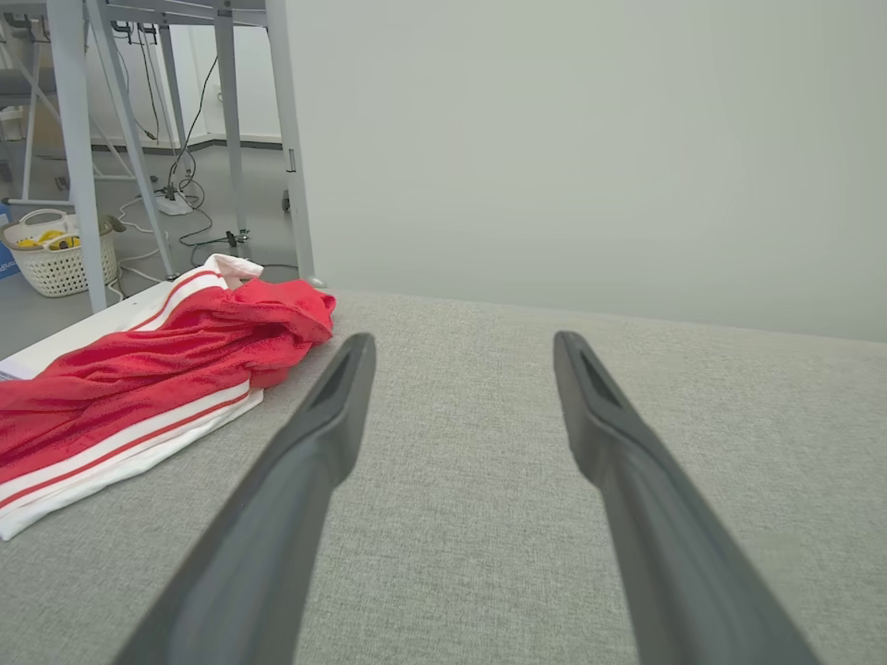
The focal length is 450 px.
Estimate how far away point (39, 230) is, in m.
1.222
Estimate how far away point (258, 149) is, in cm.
279.0
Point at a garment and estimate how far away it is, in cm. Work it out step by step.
Pixel: (61, 432)
Edges: (107, 335), (172, 454)
Apparent size = sqrt((172 - 107)^2 + (454 - 335)^2) = 136 px
Real size ≈ 8.5 cm
Depth = focal length * real size / apparent size = 450 * 8.5 / 136 = 28.1 cm
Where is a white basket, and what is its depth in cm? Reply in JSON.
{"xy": [53, 266], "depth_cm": 115.1}
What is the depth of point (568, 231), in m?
0.650
